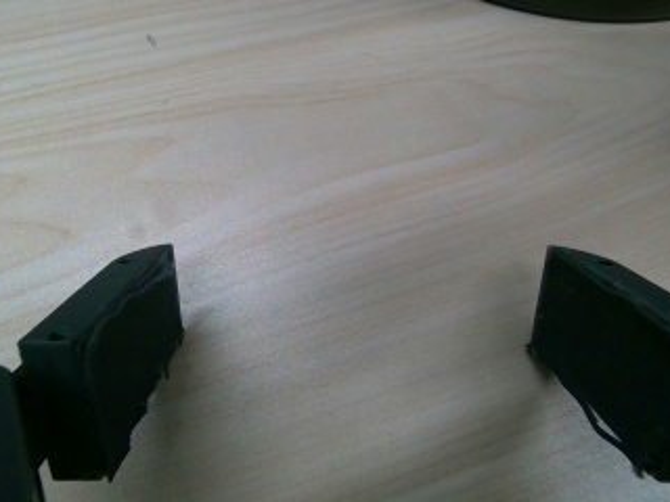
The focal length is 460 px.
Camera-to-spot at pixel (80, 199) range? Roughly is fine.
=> 12 cm
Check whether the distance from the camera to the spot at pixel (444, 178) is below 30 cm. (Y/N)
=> Y
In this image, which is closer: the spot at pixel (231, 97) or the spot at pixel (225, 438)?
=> the spot at pixel (225, 438)
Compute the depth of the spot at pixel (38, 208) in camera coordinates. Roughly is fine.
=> 12 cm
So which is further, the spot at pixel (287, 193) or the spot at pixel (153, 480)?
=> the spot at pixel (287, 193)
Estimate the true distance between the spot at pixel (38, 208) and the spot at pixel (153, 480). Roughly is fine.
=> 8 cm
